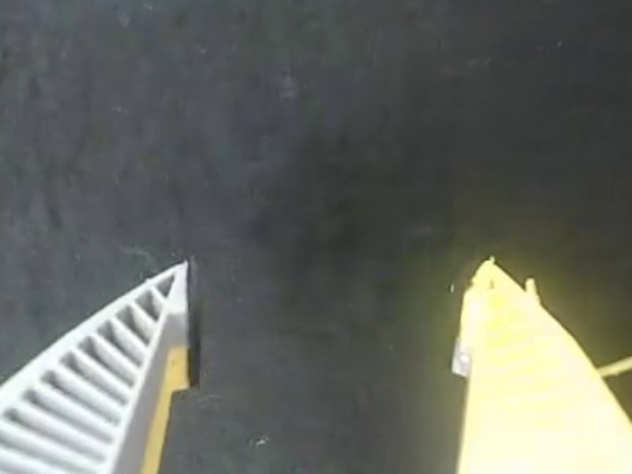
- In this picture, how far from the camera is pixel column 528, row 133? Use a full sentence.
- The photo places pixel column 528, row 133 at a depth of 17.0 centimetres.
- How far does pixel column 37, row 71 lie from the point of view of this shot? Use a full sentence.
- From where the picture was taken, pixel column 37, row 71 is about 17.1 centimetres away.
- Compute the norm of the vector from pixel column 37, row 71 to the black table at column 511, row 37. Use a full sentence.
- A straight line from pixel column 37, row 71 to the black table at column 511, row 37 would be 10.8 centimetres long.
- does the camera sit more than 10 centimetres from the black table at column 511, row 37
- yes
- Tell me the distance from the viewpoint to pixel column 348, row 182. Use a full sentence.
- In this image, the depth of pixel column 348, row 182 is roughly 17.0 centimetres.
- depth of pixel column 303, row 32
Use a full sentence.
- Pixel column 303, row 32 appears at a camera distance of 17.1 centimetres.
